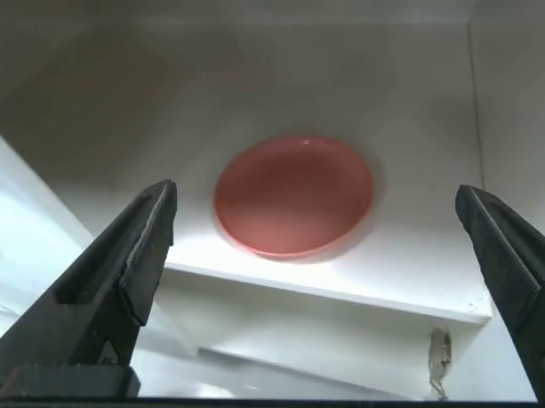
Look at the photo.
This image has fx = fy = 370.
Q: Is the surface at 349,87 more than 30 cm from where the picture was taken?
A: Yep
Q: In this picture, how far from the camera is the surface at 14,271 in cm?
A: 40.5
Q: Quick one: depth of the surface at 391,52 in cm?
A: 61.3
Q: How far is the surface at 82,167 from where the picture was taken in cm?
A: 51.4
